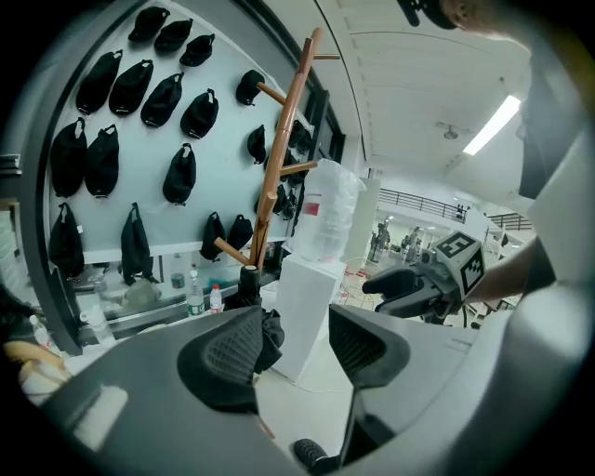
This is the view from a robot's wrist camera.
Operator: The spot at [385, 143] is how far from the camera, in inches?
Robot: 90.4 in
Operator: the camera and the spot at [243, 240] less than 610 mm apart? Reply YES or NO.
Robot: NO
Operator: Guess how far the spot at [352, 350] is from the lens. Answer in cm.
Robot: 6.4 cm
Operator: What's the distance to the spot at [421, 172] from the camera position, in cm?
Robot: 273.7 cm
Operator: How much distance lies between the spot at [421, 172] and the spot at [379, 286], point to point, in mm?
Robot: 4334 mm
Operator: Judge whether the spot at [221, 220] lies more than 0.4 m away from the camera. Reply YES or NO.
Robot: YES
